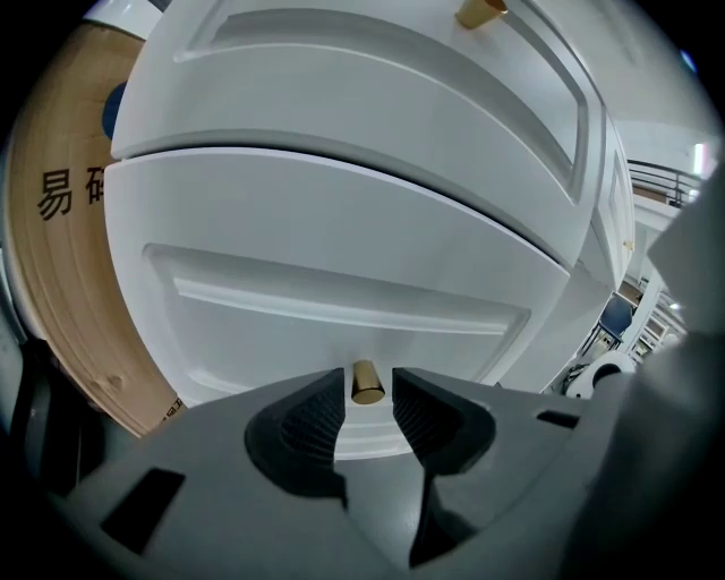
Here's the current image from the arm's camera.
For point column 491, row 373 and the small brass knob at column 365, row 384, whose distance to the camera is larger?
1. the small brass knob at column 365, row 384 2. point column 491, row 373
2.
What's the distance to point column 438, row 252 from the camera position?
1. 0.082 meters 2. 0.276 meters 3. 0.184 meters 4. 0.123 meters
1.
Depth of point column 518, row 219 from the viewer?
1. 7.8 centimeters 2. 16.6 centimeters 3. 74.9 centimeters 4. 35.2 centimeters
1.
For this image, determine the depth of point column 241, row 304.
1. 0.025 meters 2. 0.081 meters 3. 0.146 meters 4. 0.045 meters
2.
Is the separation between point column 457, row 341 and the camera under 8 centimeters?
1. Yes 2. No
2.
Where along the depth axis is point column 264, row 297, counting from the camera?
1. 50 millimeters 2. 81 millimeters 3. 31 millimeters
2.
